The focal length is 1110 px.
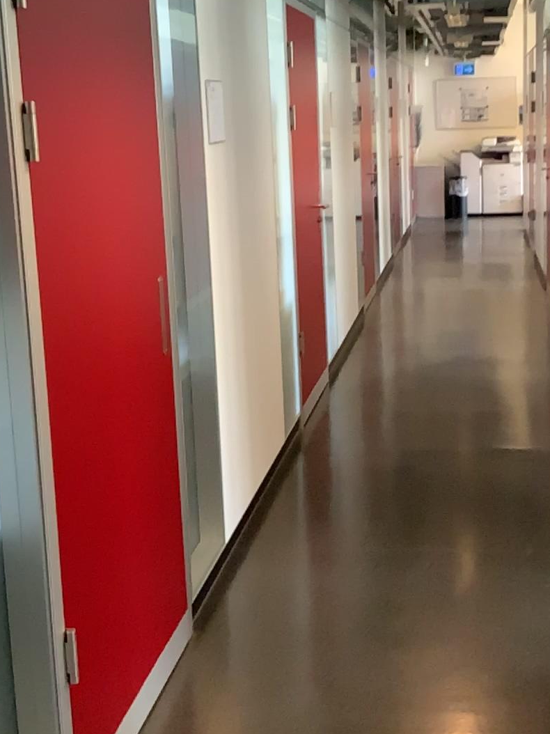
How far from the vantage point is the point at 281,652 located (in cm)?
338

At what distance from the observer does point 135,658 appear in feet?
9.92

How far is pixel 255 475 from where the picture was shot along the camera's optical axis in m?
4.64

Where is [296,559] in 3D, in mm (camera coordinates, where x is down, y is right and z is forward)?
(694, 82, 4084)

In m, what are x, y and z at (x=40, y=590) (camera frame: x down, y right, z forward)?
(0.47, -0.49, 2.41)

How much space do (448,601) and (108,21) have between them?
2.10 m

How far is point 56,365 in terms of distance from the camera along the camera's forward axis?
246 centimetres

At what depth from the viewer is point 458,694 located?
10.0 feet

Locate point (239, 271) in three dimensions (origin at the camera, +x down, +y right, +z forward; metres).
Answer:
(-0.36, -0.13, 4.21)

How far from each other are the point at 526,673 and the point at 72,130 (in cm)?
192

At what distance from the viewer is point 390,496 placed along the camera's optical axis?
15.3 ft

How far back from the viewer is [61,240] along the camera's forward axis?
2.51 metres

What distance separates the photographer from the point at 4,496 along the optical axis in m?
2.35

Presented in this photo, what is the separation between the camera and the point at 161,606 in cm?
319
